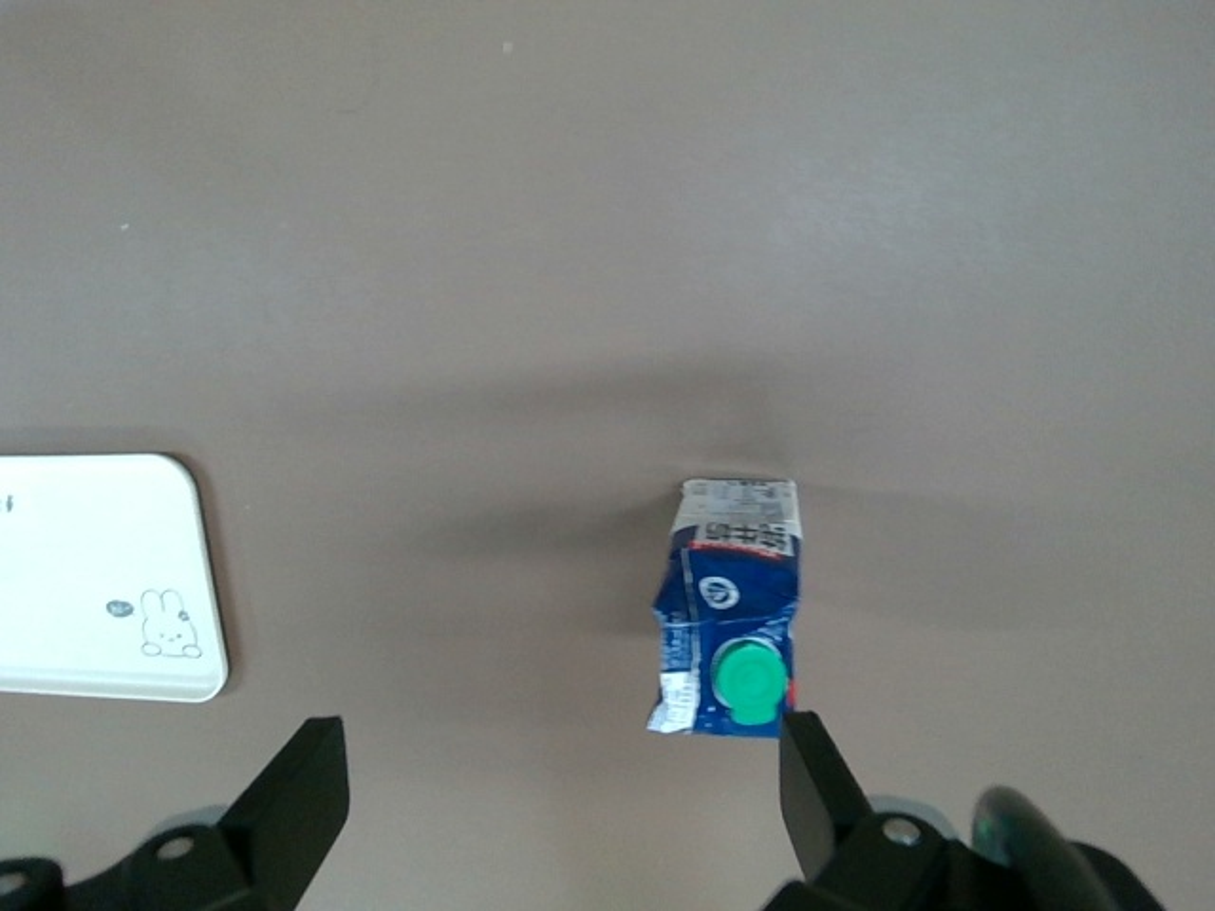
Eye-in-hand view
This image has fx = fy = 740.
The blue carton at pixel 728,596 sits 13 in from the camera.
